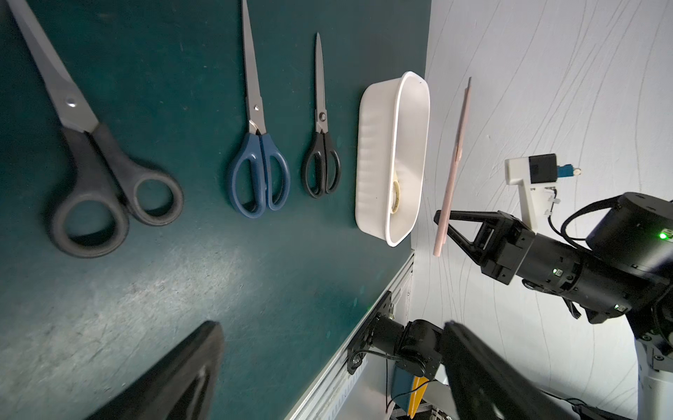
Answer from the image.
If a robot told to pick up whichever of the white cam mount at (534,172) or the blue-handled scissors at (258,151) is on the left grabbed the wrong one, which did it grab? the white cam mount
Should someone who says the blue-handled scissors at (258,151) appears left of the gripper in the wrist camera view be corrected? no
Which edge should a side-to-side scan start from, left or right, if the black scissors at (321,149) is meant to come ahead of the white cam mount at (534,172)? left
